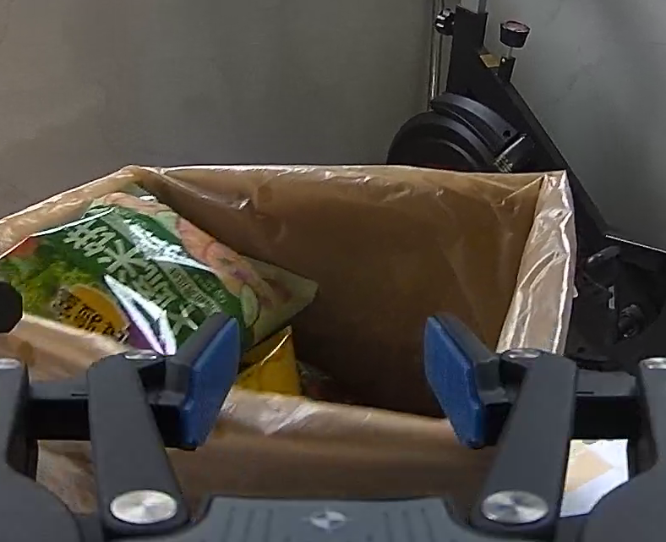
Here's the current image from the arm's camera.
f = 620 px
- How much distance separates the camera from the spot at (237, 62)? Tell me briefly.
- Close to 1.255 m.
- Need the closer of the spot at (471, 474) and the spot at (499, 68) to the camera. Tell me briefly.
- The spot at (471, 474).
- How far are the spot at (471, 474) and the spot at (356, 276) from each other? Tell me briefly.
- Looks like 0.229 m.
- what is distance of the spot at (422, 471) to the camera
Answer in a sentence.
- The camera is 0.162 m from the spot at (422, 471).
